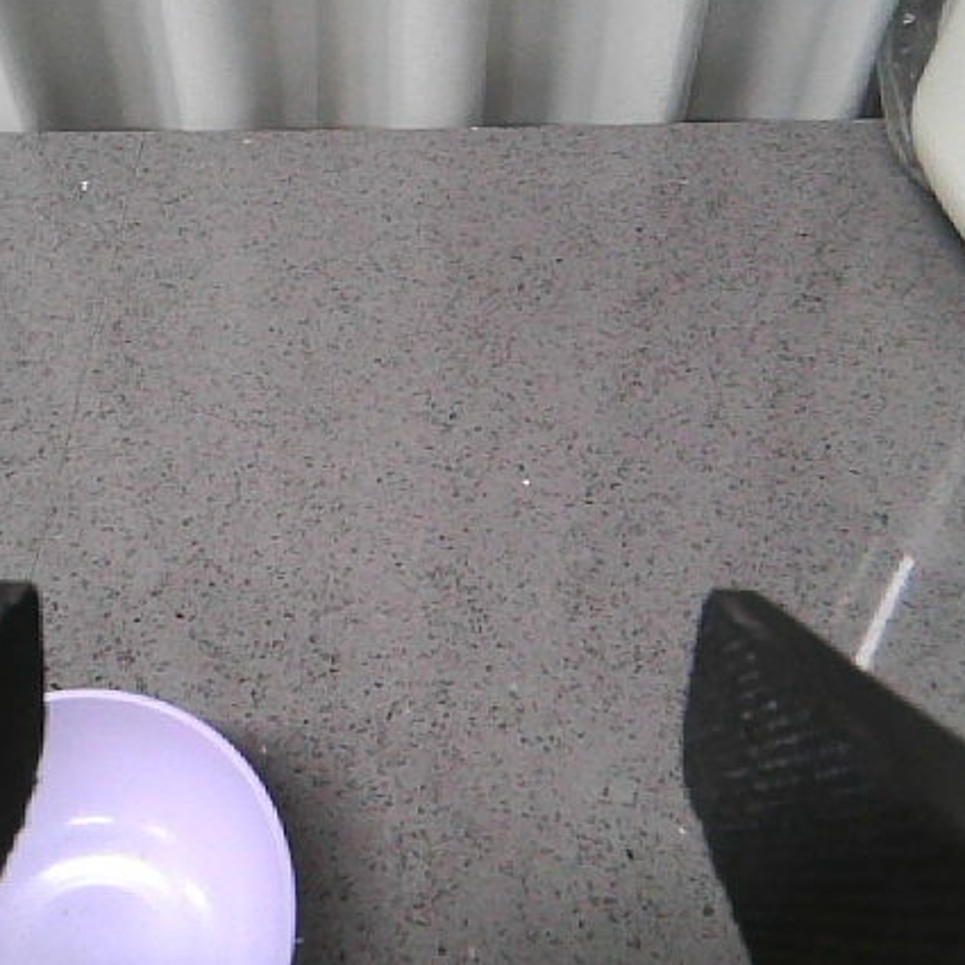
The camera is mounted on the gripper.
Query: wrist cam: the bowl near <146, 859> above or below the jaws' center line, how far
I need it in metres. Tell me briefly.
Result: Moving 0.192 meters down aligns it.
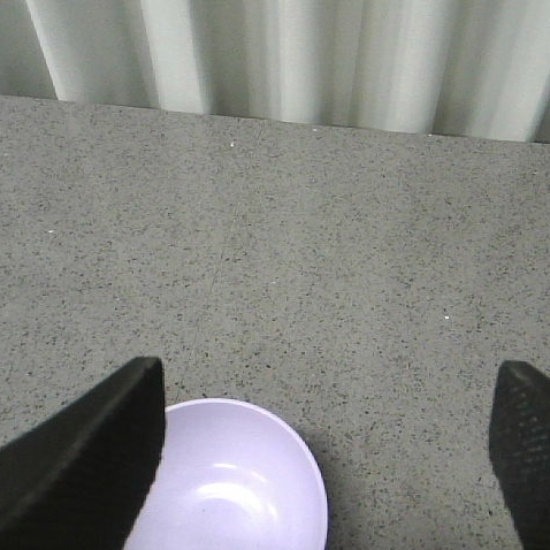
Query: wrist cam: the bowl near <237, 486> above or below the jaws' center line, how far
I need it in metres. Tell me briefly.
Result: Moving 0.186 meters down aligns it.
